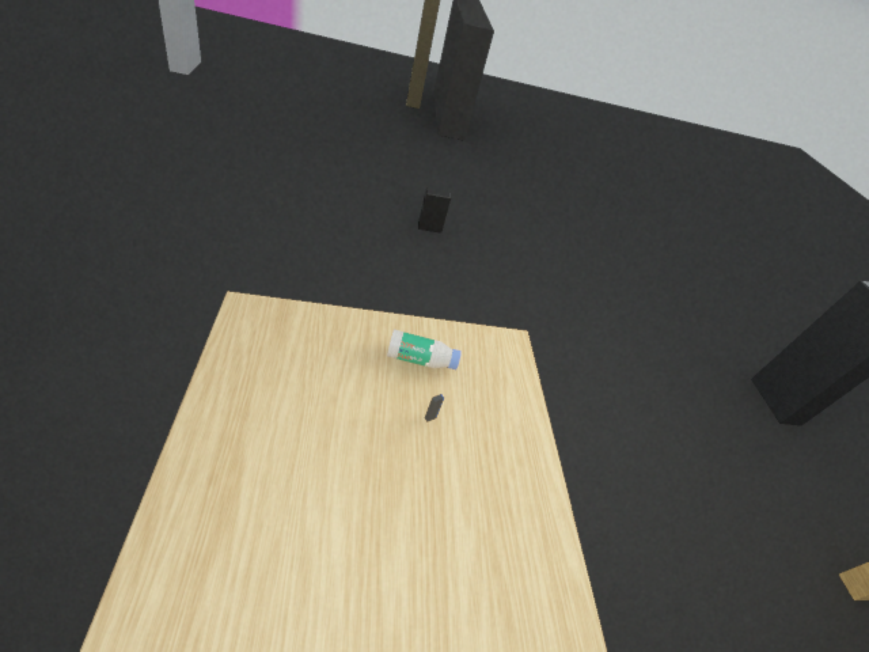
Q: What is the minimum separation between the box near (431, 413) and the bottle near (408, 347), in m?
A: About 0.07 metres
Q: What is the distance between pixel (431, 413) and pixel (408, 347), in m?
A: About 0.11 metres
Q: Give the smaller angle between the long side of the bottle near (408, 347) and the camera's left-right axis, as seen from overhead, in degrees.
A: About 8°
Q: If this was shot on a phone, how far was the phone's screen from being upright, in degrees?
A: About 43°
